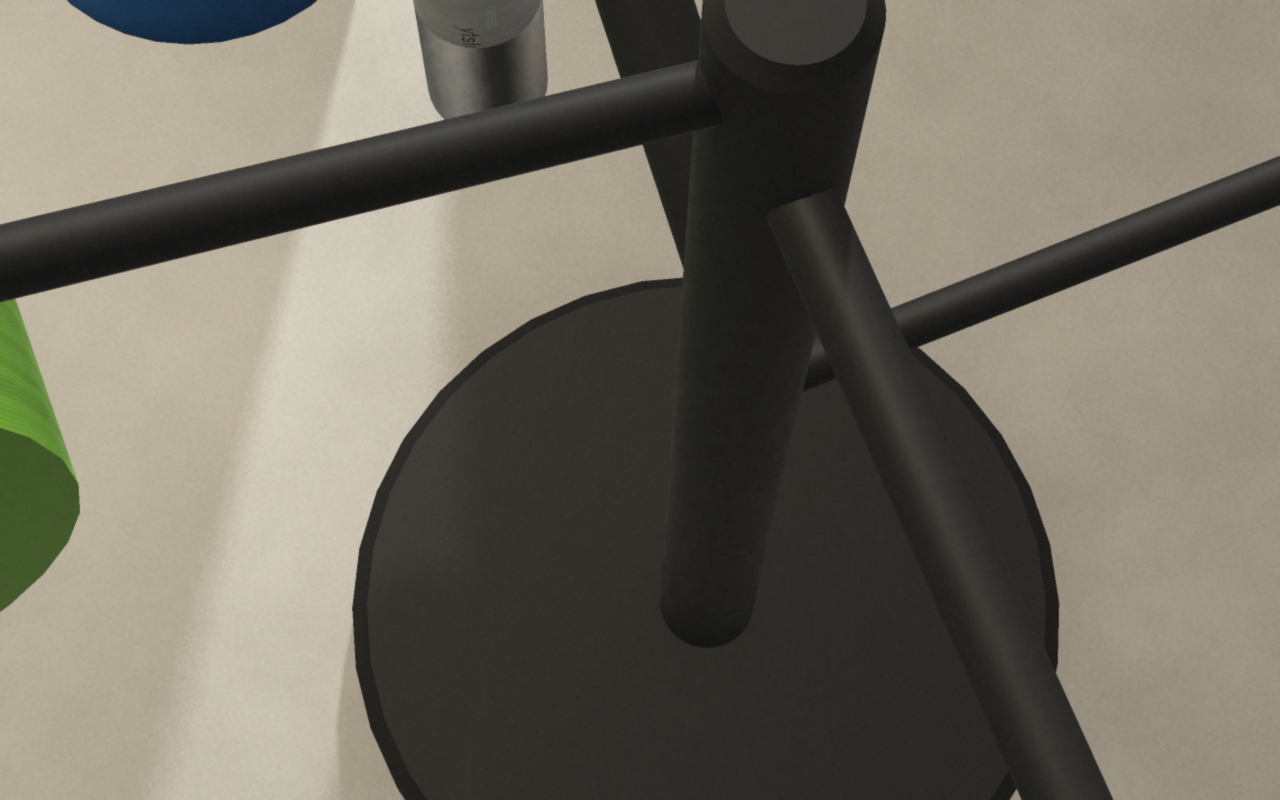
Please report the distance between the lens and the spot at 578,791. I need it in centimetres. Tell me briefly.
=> Around 43.2 cm.
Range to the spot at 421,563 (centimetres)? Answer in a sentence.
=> The camera is 44.5 cm from the spot at 421,563.
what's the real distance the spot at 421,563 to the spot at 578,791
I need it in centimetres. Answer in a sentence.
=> The distance is about 5.1 cm.
